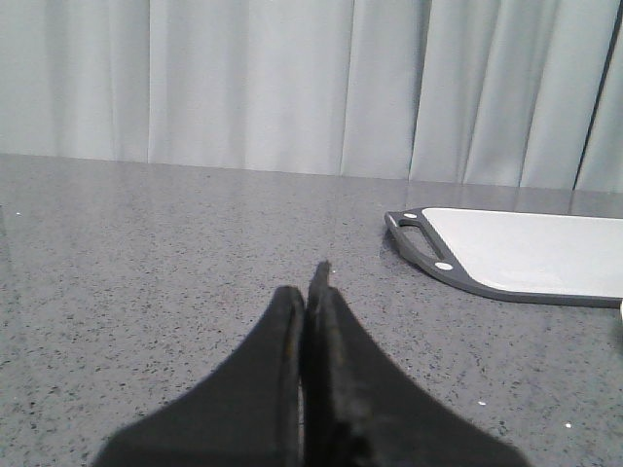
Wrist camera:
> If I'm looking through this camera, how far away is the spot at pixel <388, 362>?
approximately 0.09 m
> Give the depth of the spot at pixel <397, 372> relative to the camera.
approximately 0.08 m
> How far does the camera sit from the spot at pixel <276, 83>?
approximately 0.75 m
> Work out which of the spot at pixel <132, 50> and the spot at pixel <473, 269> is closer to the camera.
the spot at pixel <473, 269>
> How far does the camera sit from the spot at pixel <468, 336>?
approximately 0.33 m
